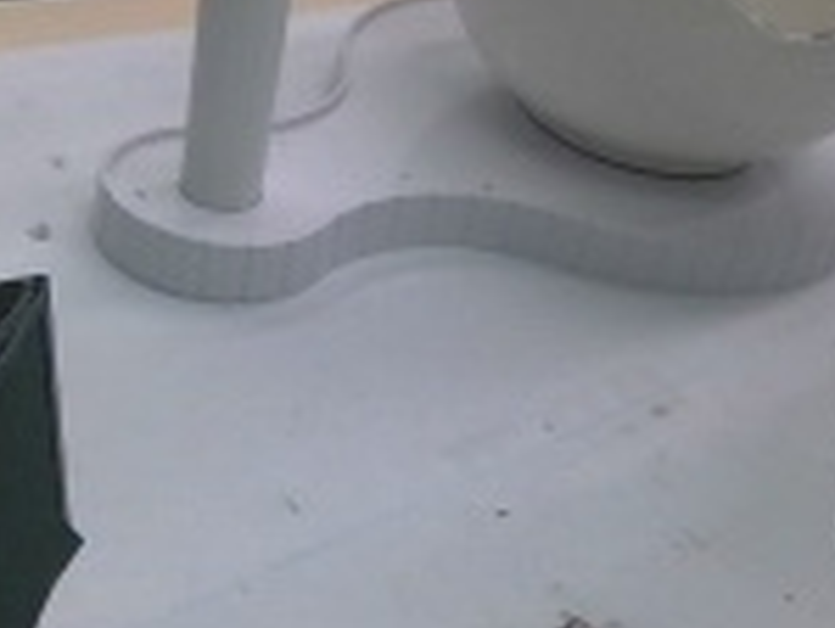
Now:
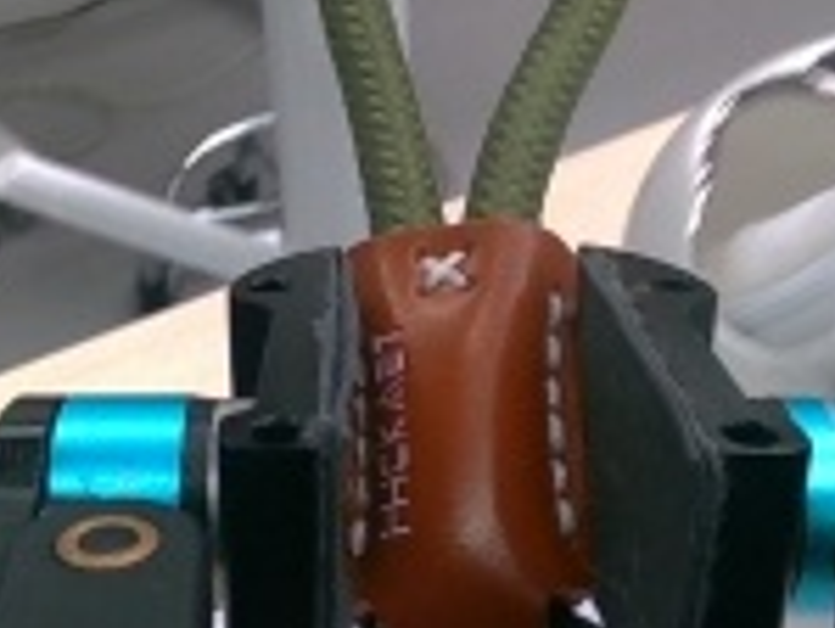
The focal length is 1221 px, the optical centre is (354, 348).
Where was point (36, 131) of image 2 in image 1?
out of view
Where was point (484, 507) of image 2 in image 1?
moved
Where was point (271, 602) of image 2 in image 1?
on the gripper
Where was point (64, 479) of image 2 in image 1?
on the gripper
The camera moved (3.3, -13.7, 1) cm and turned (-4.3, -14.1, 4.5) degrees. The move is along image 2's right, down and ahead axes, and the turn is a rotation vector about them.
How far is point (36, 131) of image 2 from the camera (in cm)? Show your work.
Same point in image 1: out of view, so can't triangulate
Estimated depth ~ 170.1 cm
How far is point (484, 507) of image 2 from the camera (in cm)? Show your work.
Same point in image 1: it moved, so can't triangulate
Estimated depth ~ 9.8 cm
